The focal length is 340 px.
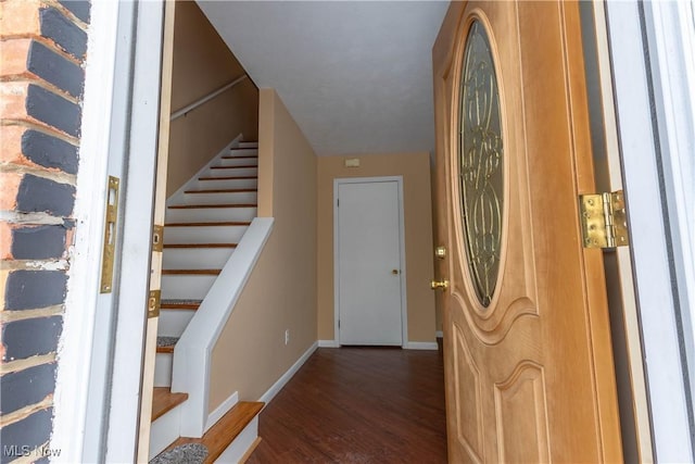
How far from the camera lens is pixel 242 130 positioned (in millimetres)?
4738

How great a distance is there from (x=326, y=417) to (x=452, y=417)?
43.7 inches

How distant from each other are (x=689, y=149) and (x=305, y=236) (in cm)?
325

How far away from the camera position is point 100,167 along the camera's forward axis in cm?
53

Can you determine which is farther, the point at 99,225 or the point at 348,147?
the point at 348,147

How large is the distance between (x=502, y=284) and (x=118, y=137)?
0.94 m

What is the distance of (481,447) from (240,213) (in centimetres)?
243

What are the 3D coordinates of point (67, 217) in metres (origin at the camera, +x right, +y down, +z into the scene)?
(-0.41, -0.02, 0.50)

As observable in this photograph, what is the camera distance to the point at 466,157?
1258 millimetres

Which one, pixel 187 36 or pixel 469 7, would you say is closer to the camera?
pixel 469 7

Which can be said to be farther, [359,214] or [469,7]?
[359,214]

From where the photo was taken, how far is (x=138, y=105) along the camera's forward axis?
609 mm

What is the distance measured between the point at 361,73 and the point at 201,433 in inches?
92.5

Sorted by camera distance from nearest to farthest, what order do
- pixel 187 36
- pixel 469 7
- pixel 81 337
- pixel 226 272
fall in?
1. pixel 81 337
2. pixel 469 7
3. pixel 226 272
4. pixel 187 36

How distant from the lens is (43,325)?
47cm

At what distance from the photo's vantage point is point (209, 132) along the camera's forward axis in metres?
3.80

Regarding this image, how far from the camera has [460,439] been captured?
1240 mm

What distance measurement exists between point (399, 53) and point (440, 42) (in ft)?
2.69

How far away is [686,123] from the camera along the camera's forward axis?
490 mm

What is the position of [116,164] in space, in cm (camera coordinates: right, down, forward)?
(-38, -11, 57)

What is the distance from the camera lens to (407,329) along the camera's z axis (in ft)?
13.1

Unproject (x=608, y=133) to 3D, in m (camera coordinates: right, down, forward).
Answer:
(0.47, -0.18, 0.62)

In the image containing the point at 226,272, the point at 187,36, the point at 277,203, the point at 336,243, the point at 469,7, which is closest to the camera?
the point at 469,7
